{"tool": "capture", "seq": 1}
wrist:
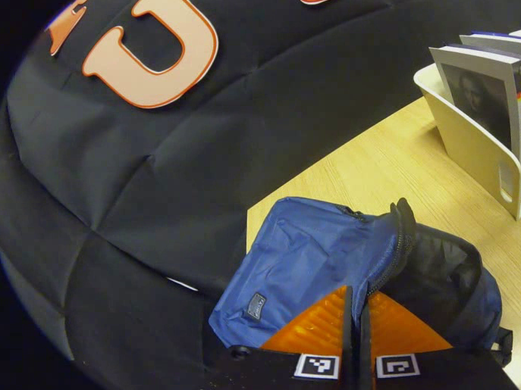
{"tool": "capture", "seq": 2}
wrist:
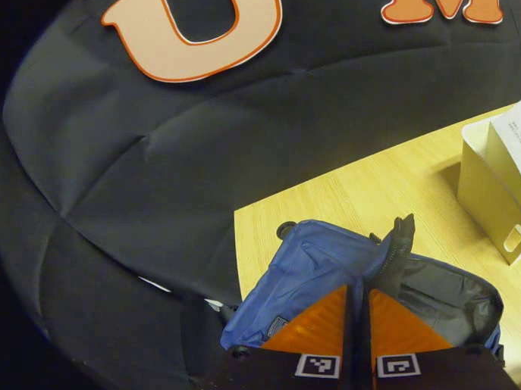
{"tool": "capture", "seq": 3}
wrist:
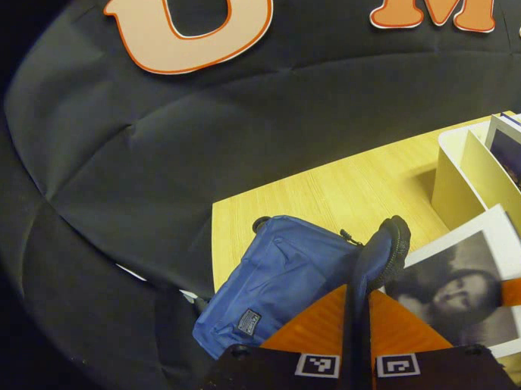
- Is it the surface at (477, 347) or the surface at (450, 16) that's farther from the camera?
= surface at (450, 16)
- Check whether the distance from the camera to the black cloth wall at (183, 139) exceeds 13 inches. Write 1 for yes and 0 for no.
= 1
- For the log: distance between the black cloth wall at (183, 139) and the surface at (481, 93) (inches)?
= 32.6
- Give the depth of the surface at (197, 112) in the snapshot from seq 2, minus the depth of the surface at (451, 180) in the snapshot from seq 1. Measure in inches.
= 5.0
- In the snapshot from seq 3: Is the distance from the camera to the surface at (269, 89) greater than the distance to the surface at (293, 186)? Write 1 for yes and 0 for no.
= 0
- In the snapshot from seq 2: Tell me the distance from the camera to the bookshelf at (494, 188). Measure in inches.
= 10.0
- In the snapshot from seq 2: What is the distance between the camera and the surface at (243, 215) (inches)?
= 26.8
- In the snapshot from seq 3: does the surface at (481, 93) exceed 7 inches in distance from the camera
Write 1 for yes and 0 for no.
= 1
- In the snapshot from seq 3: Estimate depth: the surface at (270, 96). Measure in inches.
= 18.0
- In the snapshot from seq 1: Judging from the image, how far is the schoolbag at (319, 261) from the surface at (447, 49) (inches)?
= 15.2
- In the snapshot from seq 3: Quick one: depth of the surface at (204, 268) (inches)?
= 29.2
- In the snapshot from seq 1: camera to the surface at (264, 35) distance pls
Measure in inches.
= 15.4
